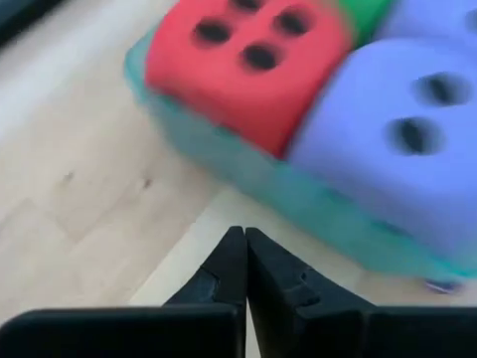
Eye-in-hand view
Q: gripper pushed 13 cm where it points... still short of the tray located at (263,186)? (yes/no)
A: no
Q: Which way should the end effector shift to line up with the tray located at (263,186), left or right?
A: right
